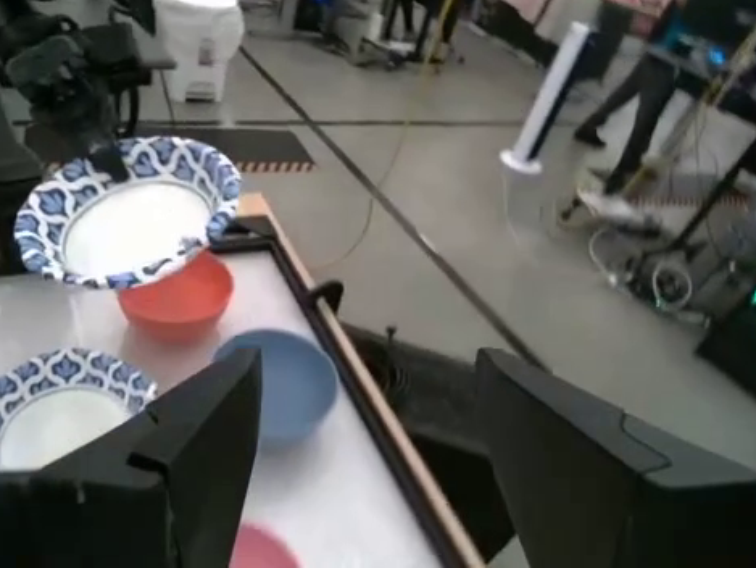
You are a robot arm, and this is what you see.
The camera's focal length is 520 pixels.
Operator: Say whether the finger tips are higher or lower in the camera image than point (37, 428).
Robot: Higher.
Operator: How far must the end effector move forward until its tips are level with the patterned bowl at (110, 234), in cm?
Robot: About 34.2 centimeters.
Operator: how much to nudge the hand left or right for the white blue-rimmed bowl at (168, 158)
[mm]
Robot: 147 millimeters left.
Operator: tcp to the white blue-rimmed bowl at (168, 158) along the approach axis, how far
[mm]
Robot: About 392 millimeters.
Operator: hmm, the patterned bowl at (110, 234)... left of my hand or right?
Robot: Left.
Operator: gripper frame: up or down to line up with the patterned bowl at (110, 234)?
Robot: Down.
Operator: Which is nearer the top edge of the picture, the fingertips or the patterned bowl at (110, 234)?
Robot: The patterned bowl at (110, 234).
